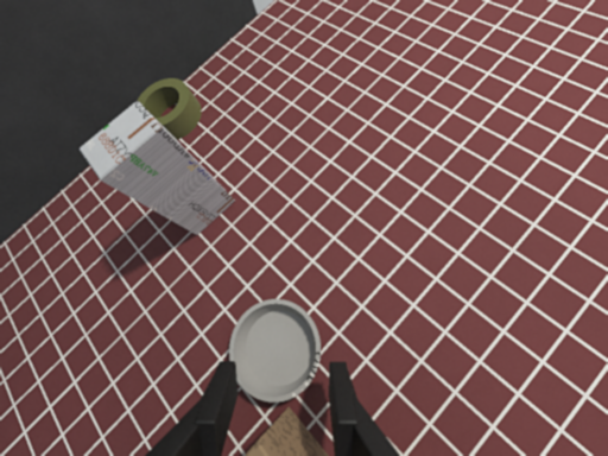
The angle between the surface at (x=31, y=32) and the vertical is 0°.
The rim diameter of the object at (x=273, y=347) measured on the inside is 4.8 centimetres.
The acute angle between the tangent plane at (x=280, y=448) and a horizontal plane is 90°.
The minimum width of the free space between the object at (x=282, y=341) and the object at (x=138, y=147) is 7.1 centimetres.
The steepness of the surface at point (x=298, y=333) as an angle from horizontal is 0°.
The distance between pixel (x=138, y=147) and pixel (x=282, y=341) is 12.7 centimetres.
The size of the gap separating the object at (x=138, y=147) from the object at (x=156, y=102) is 5.7 centimetres.
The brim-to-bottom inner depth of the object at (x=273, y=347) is 1.0 centimetres.
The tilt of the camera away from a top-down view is 22°.
